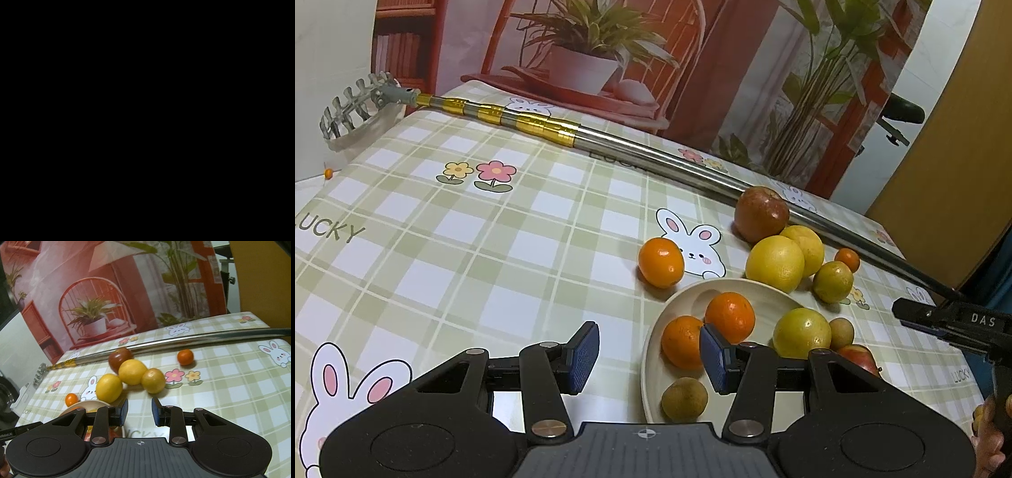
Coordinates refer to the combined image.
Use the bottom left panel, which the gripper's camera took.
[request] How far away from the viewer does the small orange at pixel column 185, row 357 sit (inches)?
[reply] 10.8
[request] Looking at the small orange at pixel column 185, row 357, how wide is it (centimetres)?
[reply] 3.8
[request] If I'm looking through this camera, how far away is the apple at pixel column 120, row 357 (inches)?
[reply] 12.3
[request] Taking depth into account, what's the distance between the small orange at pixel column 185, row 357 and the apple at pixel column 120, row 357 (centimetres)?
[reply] 14.5
